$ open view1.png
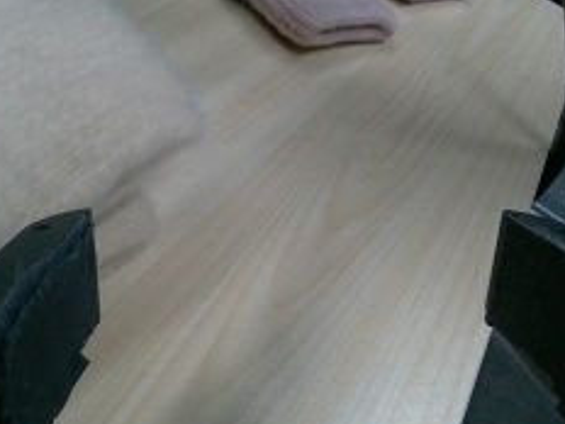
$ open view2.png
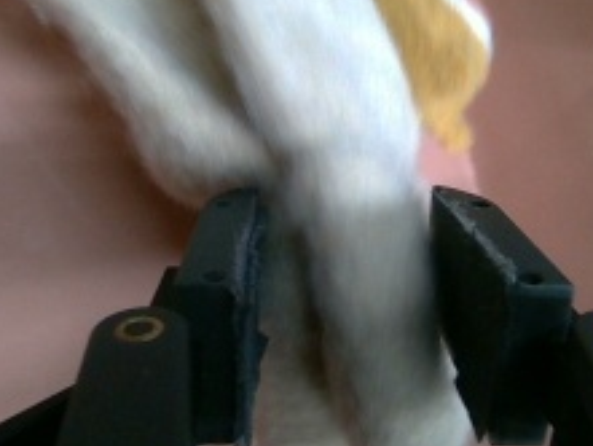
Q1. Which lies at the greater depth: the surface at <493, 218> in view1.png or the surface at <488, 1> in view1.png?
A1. the surface at <488, 1> in view1.png

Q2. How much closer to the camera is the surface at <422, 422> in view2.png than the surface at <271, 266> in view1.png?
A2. 0.091 metres

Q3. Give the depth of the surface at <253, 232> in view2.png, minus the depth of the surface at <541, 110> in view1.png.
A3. -0.221 metres

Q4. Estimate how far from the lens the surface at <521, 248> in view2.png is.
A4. 0.079 metres

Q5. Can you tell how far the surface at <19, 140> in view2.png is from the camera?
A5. 0.138 metres

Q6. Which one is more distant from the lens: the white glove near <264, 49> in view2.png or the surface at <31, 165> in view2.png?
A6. the surface at <31, 165> in view2.png

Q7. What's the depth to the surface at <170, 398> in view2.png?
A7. 0.056 metres

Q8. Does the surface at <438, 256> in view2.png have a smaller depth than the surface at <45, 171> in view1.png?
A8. yes

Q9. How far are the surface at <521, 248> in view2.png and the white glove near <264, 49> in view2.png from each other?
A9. 0.052 metres

